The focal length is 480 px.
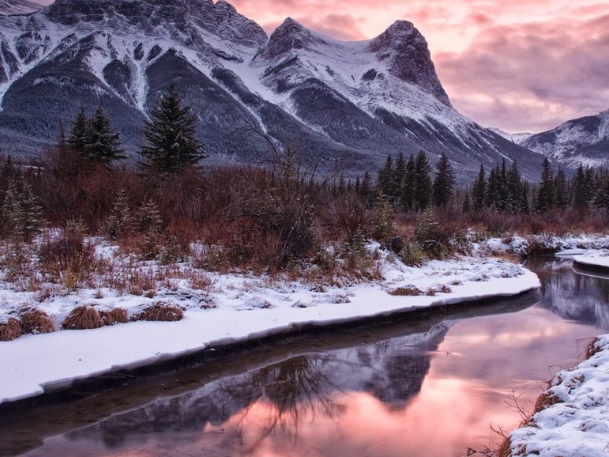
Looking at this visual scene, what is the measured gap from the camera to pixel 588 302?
46.1ft

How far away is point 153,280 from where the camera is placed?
10.3 metres

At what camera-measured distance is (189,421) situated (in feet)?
19.7

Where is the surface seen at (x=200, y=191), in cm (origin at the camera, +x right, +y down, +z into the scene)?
(-366, -131, 1726)

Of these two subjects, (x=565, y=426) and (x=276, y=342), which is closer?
(x=565, y=426)

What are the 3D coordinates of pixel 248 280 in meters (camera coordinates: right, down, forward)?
(-1.35, 1.27, 11.87)

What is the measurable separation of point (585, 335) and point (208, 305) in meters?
8.21

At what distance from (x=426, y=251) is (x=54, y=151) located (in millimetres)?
17182

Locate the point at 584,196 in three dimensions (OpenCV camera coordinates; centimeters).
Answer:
(3819, -433, 6198)

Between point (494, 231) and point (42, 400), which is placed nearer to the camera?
point (42, 400)

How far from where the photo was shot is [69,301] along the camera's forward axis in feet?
28.7

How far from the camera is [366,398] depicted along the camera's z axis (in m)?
6.78

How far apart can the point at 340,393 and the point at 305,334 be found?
2798mm

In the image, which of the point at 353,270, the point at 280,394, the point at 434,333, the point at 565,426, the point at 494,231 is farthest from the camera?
the point at 494,231

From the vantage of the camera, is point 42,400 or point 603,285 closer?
point 42,400

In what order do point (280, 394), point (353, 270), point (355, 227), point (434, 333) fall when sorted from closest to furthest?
1. point (280, 394)
2. point (434, 333)
3. point (353, 270)
4. point (355, 227)

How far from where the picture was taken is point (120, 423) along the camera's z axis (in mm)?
5954

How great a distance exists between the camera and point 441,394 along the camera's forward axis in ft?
22.8

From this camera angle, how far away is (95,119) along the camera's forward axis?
76.8 feet

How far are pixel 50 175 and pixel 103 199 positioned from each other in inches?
150

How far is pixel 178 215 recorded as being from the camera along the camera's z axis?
15299mm

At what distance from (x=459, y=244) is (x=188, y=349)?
598 inches

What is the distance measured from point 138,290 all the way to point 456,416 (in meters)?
6.48
